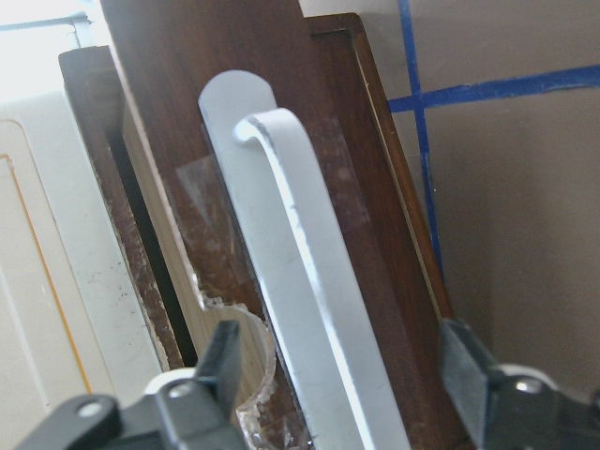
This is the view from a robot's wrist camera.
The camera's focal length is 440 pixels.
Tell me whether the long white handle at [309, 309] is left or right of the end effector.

left

